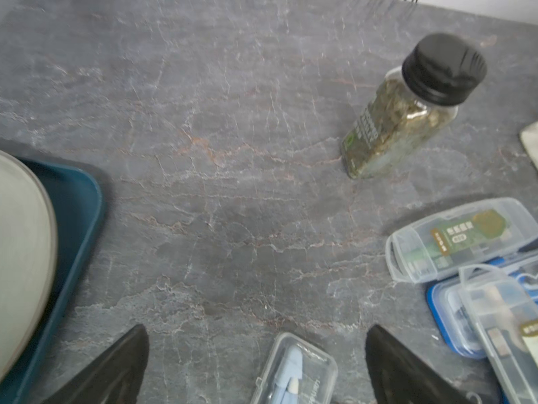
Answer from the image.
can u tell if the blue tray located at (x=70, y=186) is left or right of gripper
Left.
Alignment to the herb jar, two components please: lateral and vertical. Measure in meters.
Right 0.097 meters / up 0.084 meters.
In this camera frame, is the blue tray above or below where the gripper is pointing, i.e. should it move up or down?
Up.
